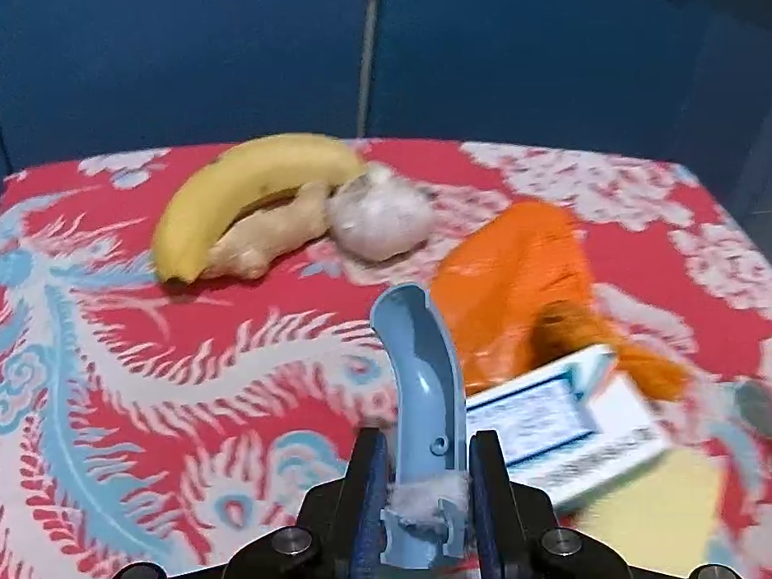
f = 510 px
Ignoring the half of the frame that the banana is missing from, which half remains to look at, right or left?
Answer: left
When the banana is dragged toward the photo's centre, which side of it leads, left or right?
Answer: right
